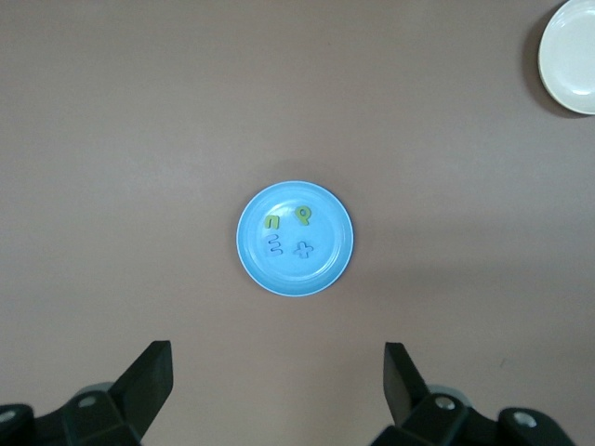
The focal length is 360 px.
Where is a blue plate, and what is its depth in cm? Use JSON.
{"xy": [294, 241], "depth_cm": 63.8}
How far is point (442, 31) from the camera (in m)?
0.617
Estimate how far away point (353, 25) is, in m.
0.615
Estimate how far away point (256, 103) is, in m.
0.624
